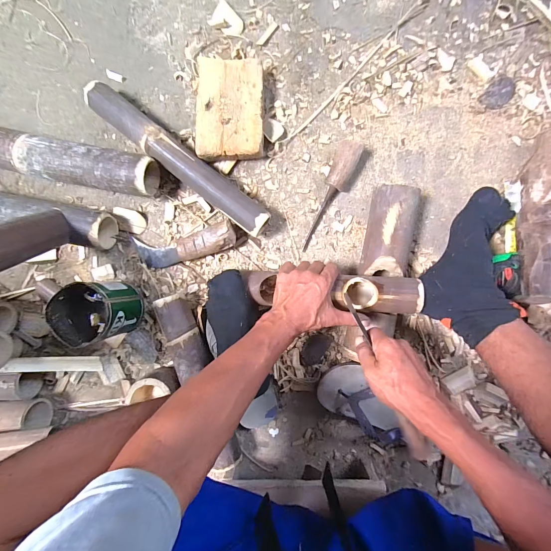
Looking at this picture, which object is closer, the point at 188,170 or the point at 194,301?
the point at 188,170

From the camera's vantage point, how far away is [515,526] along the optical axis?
26.2 cm

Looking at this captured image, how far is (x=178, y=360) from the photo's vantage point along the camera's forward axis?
1.696 ft

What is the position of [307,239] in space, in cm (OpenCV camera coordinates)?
(6.0, -6.7, 55.2)

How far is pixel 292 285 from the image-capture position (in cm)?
46.2

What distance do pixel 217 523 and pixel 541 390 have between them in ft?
1.379

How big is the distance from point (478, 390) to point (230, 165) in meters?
0.622

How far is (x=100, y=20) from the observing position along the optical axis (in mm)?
538

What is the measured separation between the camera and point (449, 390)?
1.812 ft

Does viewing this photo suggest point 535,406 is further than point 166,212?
No

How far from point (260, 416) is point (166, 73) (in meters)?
0.661

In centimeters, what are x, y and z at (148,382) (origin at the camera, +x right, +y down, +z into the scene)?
(-22.8, 19.1, 52.8)

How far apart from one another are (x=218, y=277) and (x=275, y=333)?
0.472 feet

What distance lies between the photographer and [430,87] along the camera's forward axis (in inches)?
20.43

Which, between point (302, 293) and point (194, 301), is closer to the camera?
point (302, 293)

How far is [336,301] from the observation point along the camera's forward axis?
0.474 meters

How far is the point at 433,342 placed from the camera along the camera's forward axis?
1.815 feet

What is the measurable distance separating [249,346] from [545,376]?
367 millimetres

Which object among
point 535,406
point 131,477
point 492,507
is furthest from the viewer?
point 535,406

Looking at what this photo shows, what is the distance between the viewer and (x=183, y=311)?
1.745ft

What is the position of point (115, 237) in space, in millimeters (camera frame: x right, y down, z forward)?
(-307, -73, 566)

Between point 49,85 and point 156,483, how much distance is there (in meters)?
0.683

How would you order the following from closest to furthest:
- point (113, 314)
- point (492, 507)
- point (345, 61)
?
point (492, 507), point (113, 314), point (345, 61)
